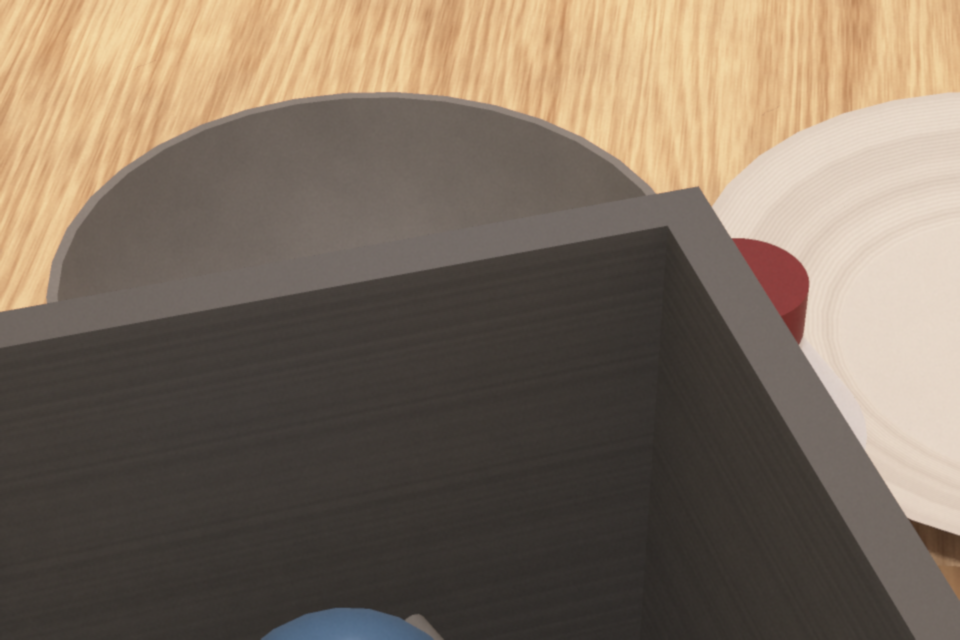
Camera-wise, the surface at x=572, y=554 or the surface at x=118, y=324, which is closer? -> The surface at x=118, y=324
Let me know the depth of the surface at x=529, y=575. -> About 47 centimetres
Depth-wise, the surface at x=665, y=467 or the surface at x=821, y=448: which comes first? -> The surface at x=821, y=448
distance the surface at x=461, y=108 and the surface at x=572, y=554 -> About 28 centimetres
